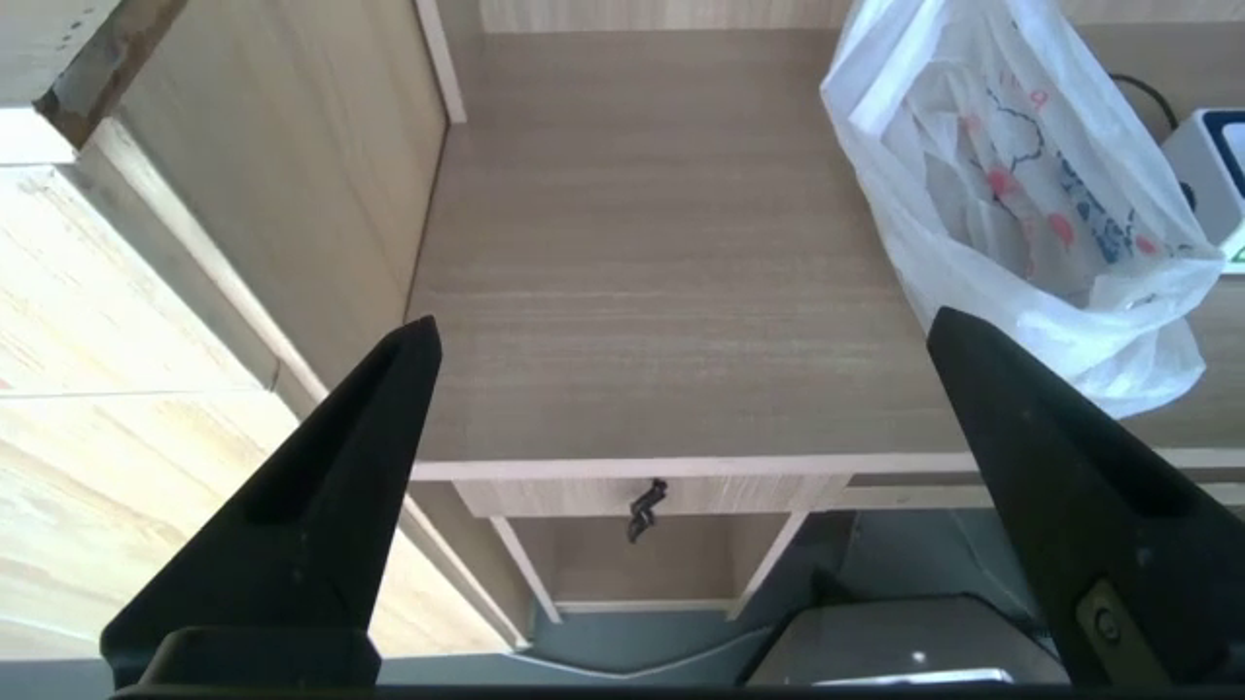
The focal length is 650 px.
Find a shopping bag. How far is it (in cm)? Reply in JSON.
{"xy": [1031, 175], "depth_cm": 48.5}
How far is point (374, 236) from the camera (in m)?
0.407
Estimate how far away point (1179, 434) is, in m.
0.407
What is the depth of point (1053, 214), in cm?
46.9
